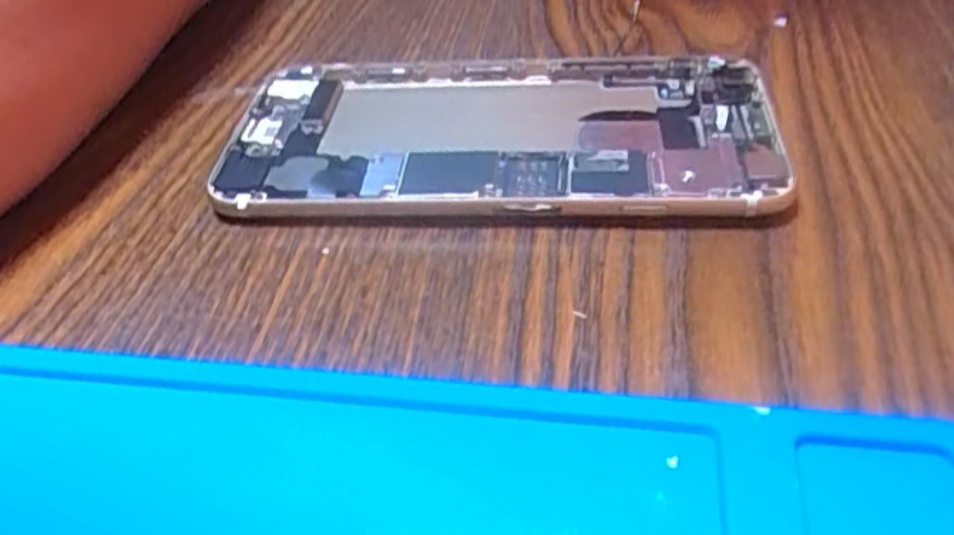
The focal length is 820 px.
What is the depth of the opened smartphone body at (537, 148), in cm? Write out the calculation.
Edge pixels: (216, 159), (788, 155)
True size ≈ 14.6 cm
Size in pixels = √((788 - 216)² + (159 - 155)²) = 572 px
Distance from the camera = focal length × true size / size in pixels = 820 × 14.6 / 572 = 20.9 cm
